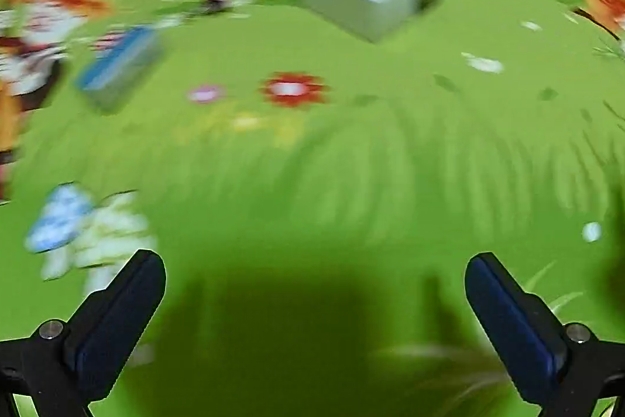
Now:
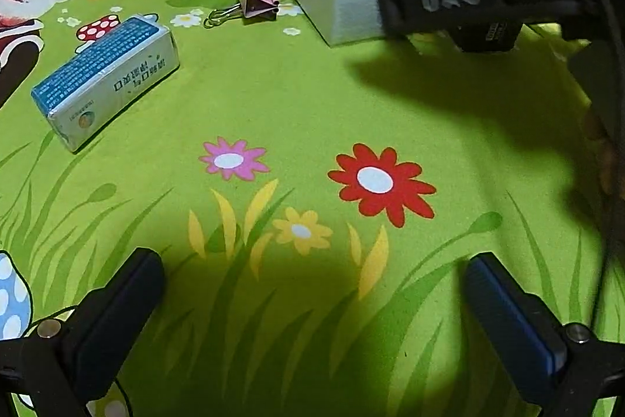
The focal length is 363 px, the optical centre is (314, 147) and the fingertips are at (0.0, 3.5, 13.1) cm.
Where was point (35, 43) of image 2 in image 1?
[63, 58]
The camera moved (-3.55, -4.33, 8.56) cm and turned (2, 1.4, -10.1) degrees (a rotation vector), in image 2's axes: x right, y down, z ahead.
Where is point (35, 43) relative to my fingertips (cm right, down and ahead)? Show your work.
Match in image 1: (63, 58)
Lens distortion: too large to triangulate
Depth ≈ 18.1 cm
Right of the camera ≈ -18.7 cm
Down from the camera ≈ -6.9 cm
Offset = (right, down, depth) − fingertips = (-18.7, -6.9, 18.1) − (0.0, 3.5, 13.1) = (-18.7, -10.4, 5.0) cm
Between the fingers? no
